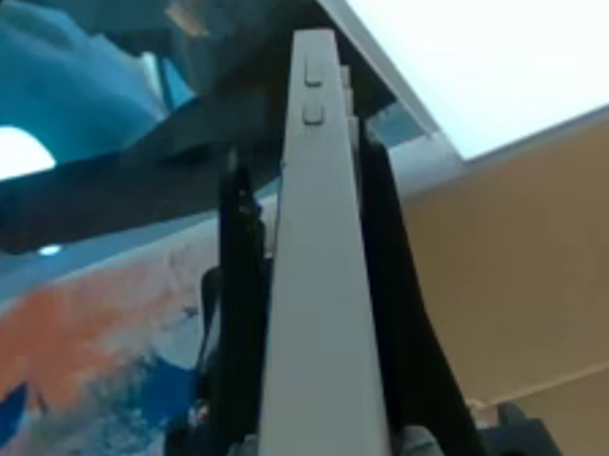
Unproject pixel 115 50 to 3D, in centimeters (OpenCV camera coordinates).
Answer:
(-13.8, -13.1, 64.1)

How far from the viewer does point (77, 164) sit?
30.95 inches

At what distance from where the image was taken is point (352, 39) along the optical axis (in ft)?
1.978

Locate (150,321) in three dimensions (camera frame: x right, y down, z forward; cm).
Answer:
(-15.4, 9.3, 89.2)

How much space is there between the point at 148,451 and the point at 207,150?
0.298 metres

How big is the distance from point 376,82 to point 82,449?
1.540 feet

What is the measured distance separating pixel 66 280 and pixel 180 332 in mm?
153

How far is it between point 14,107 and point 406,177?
0.360 meters

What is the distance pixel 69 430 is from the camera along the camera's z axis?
89.6cm

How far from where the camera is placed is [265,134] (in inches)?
30.85

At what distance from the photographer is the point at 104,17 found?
60.1 centimetres

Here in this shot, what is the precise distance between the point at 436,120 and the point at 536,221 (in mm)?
137

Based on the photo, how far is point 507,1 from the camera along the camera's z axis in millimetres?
597

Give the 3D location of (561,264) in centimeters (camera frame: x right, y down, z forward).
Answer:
(22.8, 3.2, 78.4)

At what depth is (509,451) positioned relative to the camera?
0.695 ft

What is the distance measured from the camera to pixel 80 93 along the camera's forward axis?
2.252 ft

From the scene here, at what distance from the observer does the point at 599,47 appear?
697 mm
